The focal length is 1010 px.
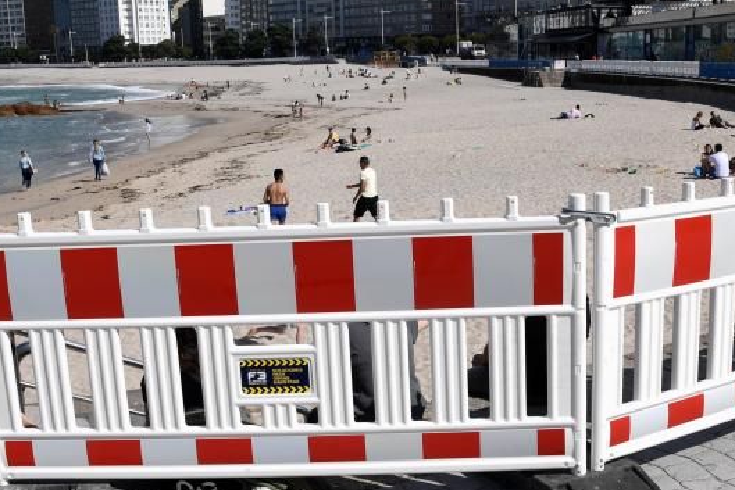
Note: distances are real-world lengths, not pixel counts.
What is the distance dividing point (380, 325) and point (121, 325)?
1042 millimetres

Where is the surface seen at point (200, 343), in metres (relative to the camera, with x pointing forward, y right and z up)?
(4.16, -0.67, -0.40)

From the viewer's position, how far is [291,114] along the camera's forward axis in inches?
2654

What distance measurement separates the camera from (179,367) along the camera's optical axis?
14.3 feet

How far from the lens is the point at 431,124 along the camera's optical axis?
47.9 meters

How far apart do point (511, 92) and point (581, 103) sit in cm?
1858

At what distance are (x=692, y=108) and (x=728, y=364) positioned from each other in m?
41.9

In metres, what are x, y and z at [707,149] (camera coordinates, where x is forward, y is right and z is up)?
(22.87, 7.87, 2.22)

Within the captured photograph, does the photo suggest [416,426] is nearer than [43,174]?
Yes

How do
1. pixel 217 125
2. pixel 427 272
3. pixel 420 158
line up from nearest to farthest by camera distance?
1. pixel 427 272
2. pixel 420 158
3. pixel 217 125

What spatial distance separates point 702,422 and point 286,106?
74.8 m

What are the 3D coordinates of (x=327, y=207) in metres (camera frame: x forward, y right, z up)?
(3.91, -0.15, 0.14)

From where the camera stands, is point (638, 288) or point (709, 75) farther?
point (709, 75)

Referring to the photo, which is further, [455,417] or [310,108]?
[310,108]

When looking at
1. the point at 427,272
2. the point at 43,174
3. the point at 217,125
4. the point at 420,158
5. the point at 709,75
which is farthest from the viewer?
the point at 217,125

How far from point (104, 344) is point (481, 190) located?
1801 centimetres

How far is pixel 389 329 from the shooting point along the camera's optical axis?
4.08 meters

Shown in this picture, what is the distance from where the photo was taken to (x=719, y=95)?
45667 millimetres

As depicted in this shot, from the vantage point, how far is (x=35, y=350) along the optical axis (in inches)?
168

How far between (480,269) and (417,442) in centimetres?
77

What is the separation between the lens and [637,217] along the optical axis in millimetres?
4009

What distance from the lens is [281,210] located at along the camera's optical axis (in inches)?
636

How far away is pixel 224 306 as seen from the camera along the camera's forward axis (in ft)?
13.5
